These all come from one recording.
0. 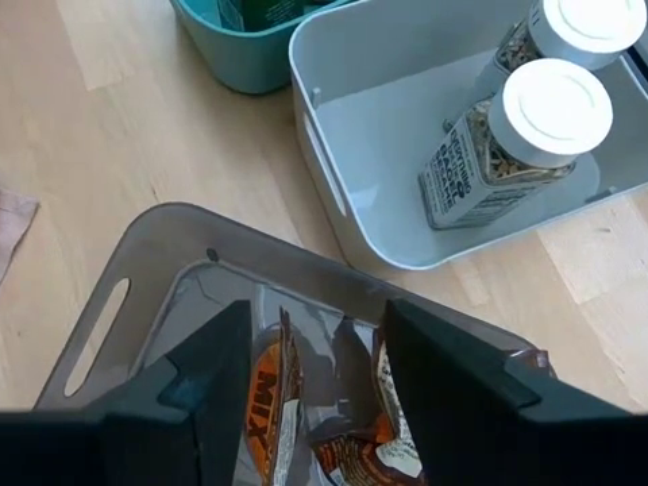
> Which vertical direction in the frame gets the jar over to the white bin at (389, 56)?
up
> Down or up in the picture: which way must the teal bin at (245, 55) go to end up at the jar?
down
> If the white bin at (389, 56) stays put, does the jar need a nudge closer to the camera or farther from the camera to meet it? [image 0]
farther
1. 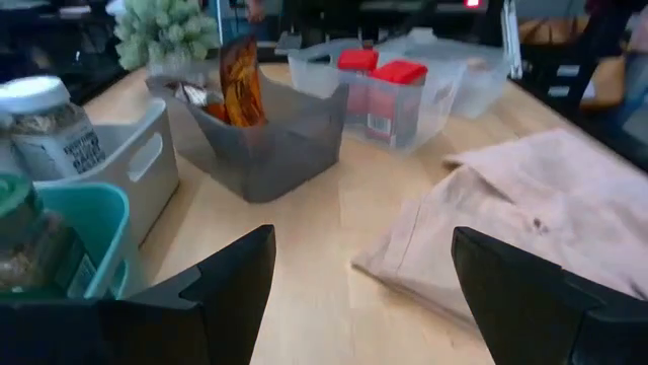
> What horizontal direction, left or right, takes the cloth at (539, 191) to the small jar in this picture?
left
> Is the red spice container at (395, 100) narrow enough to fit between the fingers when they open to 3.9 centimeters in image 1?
no
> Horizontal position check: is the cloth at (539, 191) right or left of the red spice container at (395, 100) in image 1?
right
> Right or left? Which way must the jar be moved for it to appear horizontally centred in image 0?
left
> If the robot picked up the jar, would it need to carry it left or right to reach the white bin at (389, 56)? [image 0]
left
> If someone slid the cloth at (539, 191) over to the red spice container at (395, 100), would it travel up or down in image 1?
up
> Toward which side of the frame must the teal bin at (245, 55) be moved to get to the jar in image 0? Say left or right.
right
